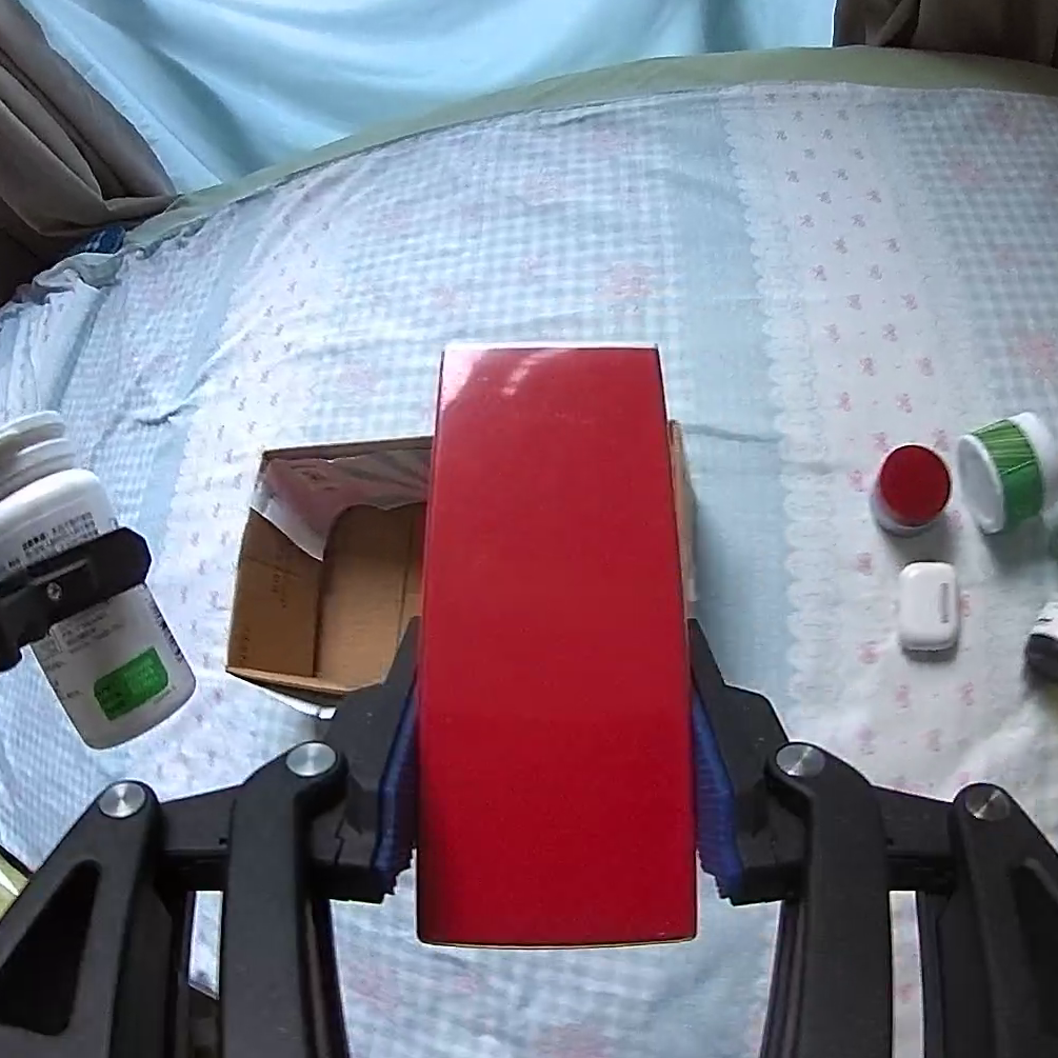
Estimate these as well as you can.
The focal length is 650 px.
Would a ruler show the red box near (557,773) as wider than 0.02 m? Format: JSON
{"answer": true}

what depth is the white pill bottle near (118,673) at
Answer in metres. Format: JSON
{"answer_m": 0.168}

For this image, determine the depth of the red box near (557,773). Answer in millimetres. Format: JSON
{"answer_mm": 86}

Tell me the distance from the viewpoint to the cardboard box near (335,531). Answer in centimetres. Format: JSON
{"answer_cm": 51.2}

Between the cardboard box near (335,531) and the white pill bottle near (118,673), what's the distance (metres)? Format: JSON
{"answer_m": 0.346}

